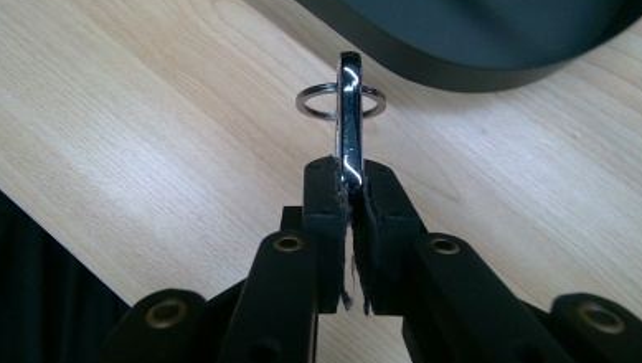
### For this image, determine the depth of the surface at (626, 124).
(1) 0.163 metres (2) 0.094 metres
(1) 0.163 metres

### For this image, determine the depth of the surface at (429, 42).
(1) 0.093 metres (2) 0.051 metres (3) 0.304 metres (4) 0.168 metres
(4) 0.168 metres

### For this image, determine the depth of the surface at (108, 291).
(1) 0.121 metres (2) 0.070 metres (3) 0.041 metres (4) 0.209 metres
(4) 0.209 metres

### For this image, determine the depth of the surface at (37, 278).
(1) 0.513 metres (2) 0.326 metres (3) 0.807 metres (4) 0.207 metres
(4) 0.207 metres

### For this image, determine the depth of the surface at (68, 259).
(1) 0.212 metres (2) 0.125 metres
(1) 0.212 metres

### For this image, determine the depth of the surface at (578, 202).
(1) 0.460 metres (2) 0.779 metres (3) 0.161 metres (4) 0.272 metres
(3) 0.161 metres

